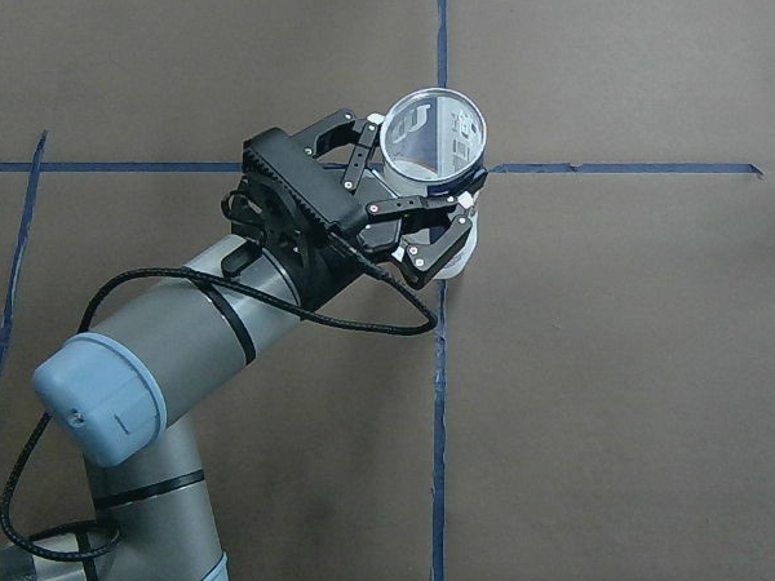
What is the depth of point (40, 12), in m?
0.961
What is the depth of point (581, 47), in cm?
94.7
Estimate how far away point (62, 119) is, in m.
0.910
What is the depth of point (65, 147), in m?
0.898
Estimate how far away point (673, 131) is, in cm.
91.2
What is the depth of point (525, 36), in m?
0.951
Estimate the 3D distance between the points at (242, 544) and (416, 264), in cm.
31.9
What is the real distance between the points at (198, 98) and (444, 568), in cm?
52.6
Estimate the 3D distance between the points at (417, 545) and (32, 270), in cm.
44.6
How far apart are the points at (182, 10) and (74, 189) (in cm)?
22.6
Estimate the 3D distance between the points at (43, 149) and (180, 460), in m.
0.438
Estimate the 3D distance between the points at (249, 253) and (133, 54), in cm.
48.1
